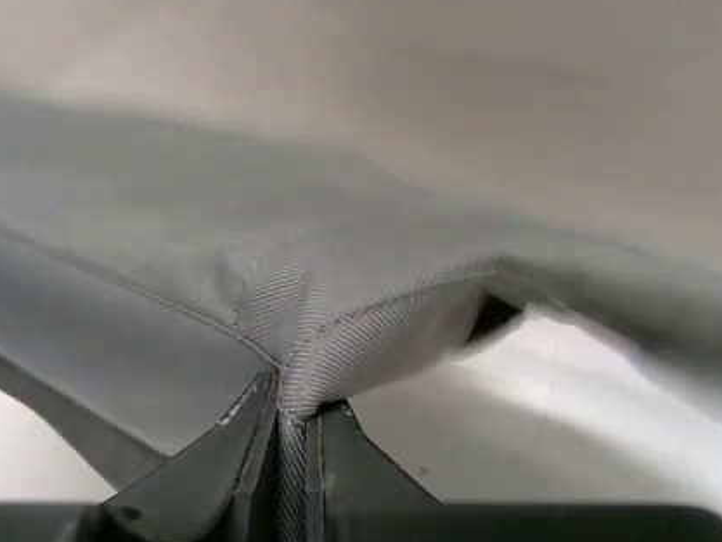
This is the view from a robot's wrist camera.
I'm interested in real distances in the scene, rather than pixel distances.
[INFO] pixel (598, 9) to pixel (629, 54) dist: 3 centimetres
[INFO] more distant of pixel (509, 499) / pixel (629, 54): pixel (509, 499)
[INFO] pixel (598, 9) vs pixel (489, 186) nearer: pixel (598, 9)
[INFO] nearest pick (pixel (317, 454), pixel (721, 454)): pixel (317, 454)
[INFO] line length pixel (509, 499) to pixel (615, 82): 31 centimetres
